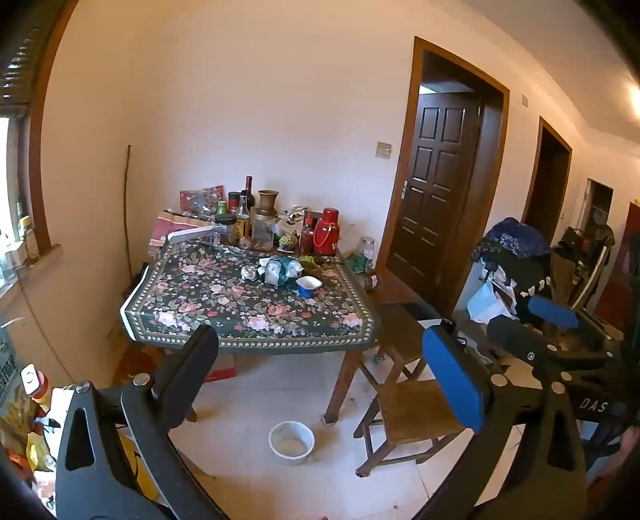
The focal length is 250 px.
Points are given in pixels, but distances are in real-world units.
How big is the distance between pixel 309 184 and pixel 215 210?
498 mm

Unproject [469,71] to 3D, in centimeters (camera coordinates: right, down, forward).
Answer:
(96.4, -119.7, 101.5)

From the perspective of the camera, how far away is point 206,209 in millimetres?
1130

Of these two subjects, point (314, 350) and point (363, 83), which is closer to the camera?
point (314, 350)

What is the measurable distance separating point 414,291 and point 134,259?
2355mm

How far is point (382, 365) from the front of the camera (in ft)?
4.642

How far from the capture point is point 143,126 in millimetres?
900

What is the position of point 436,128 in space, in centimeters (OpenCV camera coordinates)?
(104.0, -116.1, 181.0)

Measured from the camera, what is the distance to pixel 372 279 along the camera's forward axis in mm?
1294

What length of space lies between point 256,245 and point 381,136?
0.852 m

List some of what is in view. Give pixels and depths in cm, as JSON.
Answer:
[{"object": "crumpled ball", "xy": [249, 273], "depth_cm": 77.1}, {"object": "red thermos", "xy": [330, 232], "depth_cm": 97.8}, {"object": "floral tablecloth", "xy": [240, 316], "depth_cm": 62.0}, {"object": "blue enamel cup", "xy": [309, 286], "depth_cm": 75.2}, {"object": "white bowl", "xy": [291, 442], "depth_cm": 86.8}]

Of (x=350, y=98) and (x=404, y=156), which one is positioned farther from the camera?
(x=404, y=156)

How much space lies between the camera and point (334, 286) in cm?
82.8

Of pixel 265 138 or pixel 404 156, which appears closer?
pixel 265 138

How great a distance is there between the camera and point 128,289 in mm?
1103

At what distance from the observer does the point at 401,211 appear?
94.25 inches

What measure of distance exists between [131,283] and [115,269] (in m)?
0.179

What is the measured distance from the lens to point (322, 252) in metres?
1.014
